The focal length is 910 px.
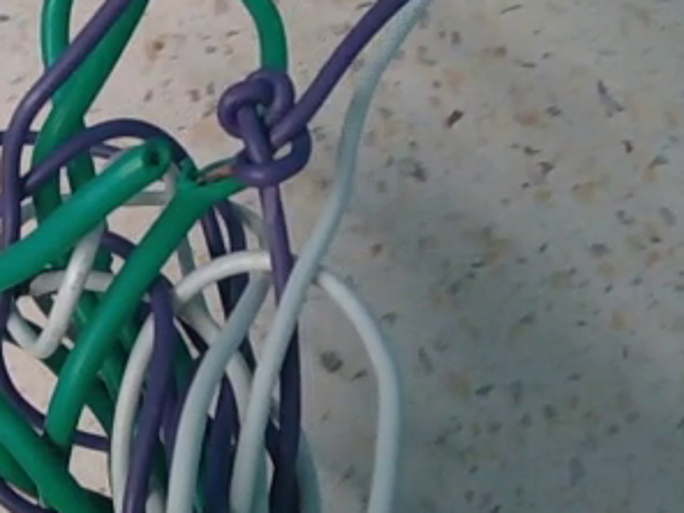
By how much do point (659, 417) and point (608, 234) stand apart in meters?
0.031

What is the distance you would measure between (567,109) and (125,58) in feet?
0.265

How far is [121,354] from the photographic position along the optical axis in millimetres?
83

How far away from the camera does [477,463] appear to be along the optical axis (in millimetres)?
151

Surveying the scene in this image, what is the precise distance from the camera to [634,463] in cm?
15.0

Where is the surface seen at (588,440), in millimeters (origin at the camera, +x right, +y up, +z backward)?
(38, -29, -151)

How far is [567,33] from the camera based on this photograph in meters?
0.169

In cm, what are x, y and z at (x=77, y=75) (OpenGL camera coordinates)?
(-2.8, 1.9, -9.2)

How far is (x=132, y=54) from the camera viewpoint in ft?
0.556

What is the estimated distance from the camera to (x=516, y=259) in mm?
159

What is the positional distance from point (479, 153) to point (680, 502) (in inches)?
2.54

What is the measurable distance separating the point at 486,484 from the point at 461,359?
0.067 feet

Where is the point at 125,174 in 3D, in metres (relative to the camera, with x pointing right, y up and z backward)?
(-0.020, 0.007, -0.080)

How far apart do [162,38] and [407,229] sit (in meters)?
0.059

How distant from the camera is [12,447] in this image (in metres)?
0.083

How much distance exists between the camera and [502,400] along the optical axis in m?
0.153

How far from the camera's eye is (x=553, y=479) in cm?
15.0

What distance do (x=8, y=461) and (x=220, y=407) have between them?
26 millimetres
